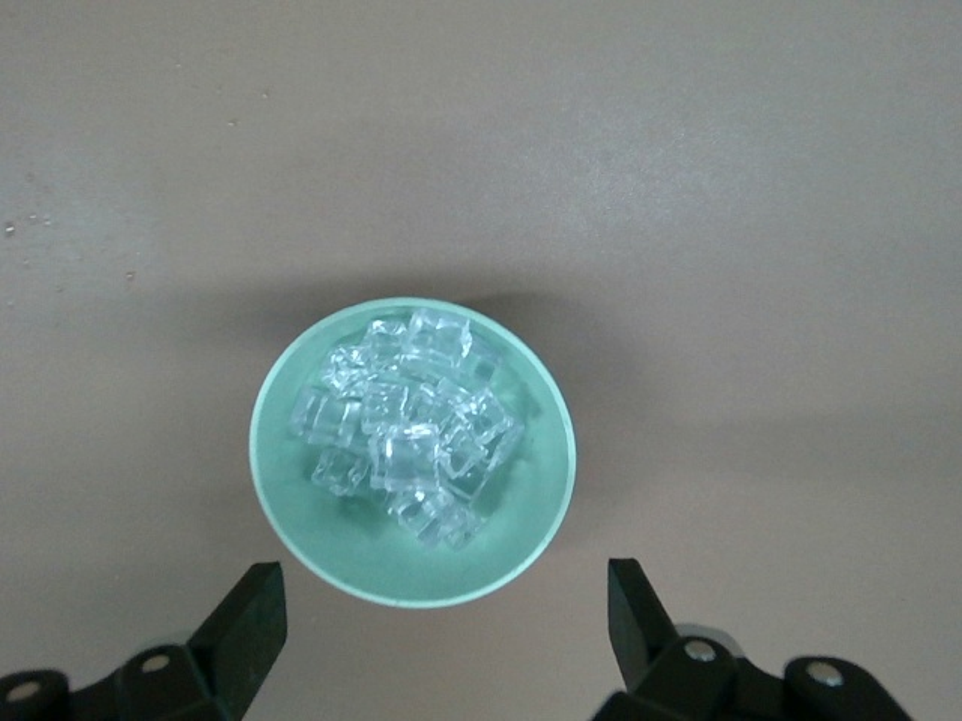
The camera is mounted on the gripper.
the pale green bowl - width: 13 cm
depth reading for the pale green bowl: 27 cm
